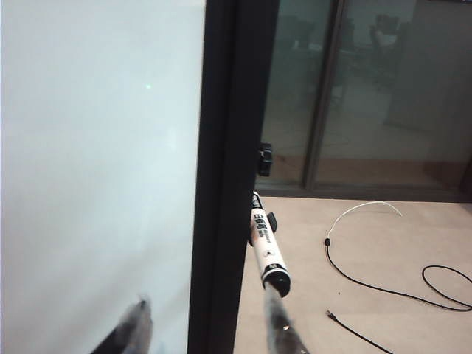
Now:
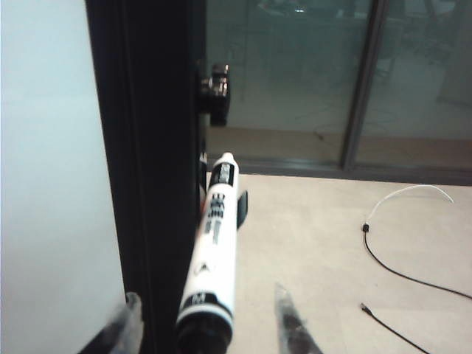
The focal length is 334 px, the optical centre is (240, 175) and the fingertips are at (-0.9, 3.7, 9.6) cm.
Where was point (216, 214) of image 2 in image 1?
[261, 226]
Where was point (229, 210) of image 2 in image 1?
[267, 223]
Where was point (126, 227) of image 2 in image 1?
[202, 237]
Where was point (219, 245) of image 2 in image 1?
[271, 242]
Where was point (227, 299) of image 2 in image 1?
[285, 267]
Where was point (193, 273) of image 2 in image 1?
[263, 257]
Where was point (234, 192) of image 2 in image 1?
[264, 213]
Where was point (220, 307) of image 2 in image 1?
[284, 269]
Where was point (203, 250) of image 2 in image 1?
[264, 245]
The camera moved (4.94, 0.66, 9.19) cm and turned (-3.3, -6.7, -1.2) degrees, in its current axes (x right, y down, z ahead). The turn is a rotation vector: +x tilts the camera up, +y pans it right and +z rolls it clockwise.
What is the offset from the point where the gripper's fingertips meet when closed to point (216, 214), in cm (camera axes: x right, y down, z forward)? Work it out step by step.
Same point in image 1: (261, 226)
Lens distortion: small
Without the rotation = (261, 226) rotated by (3.3, 6.7, 1.2) degrees = (300, 208)
Shift in x = 300 − 216 = 84 px
Pixels from centre = 300 − 240 = 60 px
Depth = (focal length × move right − pixels from centre × move ahead) / shift = (334 × 4.94 − 60 × 9.19) / 84 = (1649.96 − 551.4) / 84 = 1098.56 / 84 = 13.1 cm
Right of the camera = (x − centre x) × depth / focal length = (216 − 240) × 13.1 / 334 = -0.9 cm
Down from the camera = (y − centre y) × depth / focal length = (214 − 175) × 13.1 / 334 = 1.5 cm
Offset = (right, down, depth) − fingertips = (-0.9, 1.5, 13.1) − (-0.9, 3.7, 9.6) = (0.0, -2.2, 3.5) cm
Between the fingers? no
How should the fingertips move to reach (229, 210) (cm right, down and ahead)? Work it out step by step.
Same point in image 1: (267, 223)
Lens distortion: small
Without the rotation = (267, 223) rotated by (3.3, 6.7, 1.2) degrees = (306, 205)
Shift in x = 306 − 229 = 77 px
Pixels from centre = 306 − 240 = 66 px
Depth = (focal length × move right − pixels from centre × move ahead) / shift = (334 × 4.94 − 66 × 9.19) / 77 = (1649.96 − 606.54) / 77 = 1043.42 / 77 = 13.6 cm
Right of the camera = (x − centre x) × depth / focal length = (229 − 240) × 13.6 / 334 = -0.4 cm
Down from the camera = (y − centre y) × depth / focal length = (210 − 175) × 13.6 / 334 = 1.4 cm
Offset = (right, down, depth) − fingertips = (-0.4, 1.4, 13.6) − (-0.9, 3.7, 9.6) = (0.5, -2.3, 4.0) cm
Between the fingers? no
